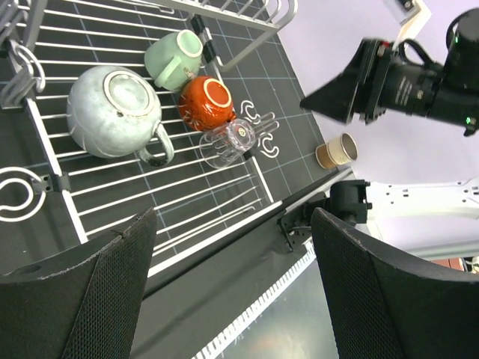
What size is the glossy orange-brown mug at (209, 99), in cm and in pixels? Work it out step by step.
True span ≈ 8.4 cm
Edges: (180, 114), (229, 91)
Apparent span = √((229 − 180)² + (114 − 91)²) = 54 px
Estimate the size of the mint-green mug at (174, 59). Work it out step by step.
True span ≈ 9.4 cm
Edges: (153, 79), (199, 37)
Apparent span = √((199 − 153)² + (79 − 37)²) = 62 px
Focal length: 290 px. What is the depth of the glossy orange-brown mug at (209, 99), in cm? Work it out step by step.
Depth = focal length × true span / apparent span = 290 × 8.4 / 54 = 45.1 cm
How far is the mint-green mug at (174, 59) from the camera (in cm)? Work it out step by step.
Depth = focal length × true span / apparent span = 290 × 9.4 / 62 = 44.0 cm
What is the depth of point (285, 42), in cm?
85.4
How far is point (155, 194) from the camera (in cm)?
43.6
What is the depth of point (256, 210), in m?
0.573
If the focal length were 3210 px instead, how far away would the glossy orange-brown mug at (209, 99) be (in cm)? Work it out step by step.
Depth = focal length × true span / apparent span = 3210 × 8.4 / 54 = 499.3 cm
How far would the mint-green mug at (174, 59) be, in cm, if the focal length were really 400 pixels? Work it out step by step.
Depth = focal length × true span / apparent span = 400 × 9.4 / 62 = 60.6 cm
